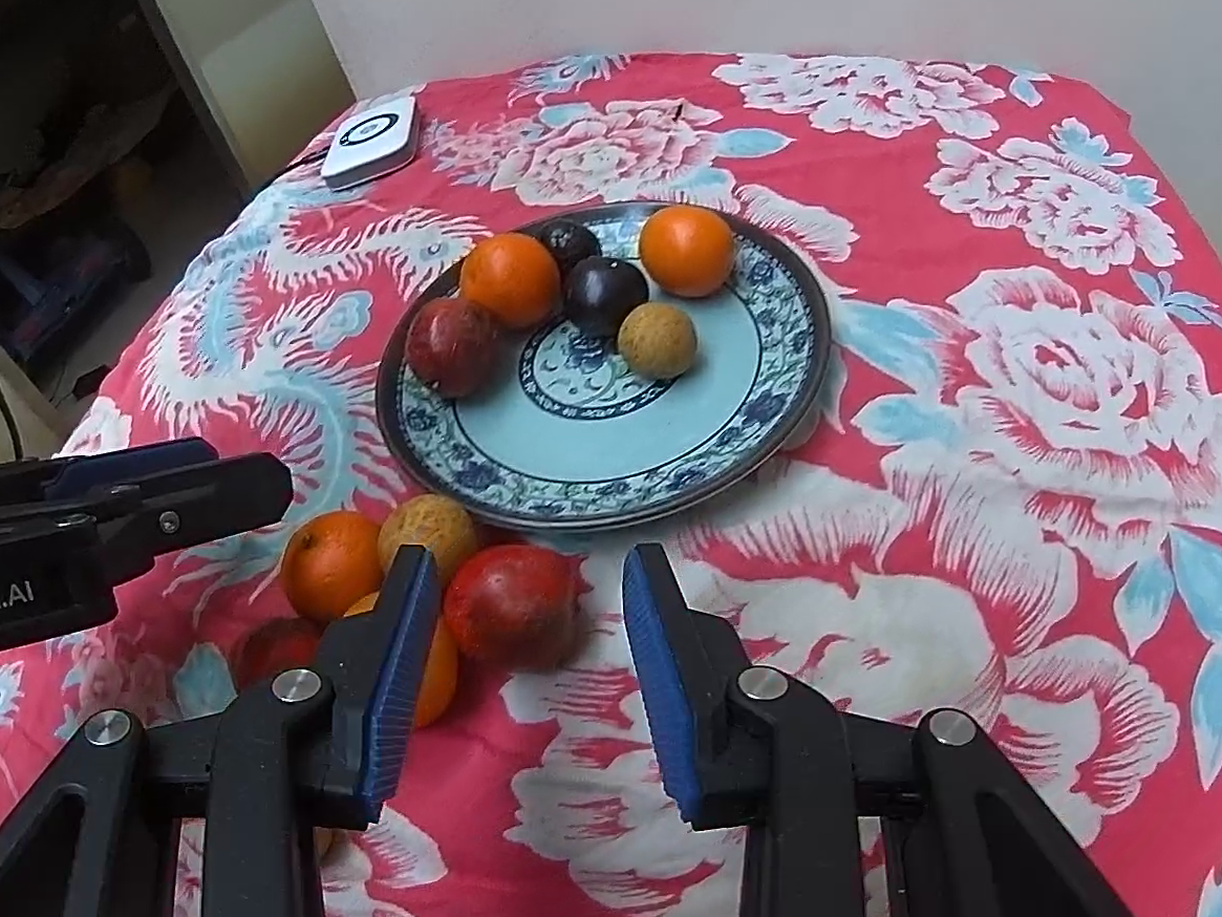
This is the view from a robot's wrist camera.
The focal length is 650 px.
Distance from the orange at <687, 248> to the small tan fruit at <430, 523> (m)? They're about 0.119 m apart.
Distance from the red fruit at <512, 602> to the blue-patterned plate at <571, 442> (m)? They're about 0.065 m apart.
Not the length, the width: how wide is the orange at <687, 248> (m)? roughly 0.032 m
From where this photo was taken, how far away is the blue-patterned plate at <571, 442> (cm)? Close to 19.1 cm.
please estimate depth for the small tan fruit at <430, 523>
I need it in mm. Close to 152 mm.
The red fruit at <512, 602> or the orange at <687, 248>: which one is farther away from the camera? The orange is further away.
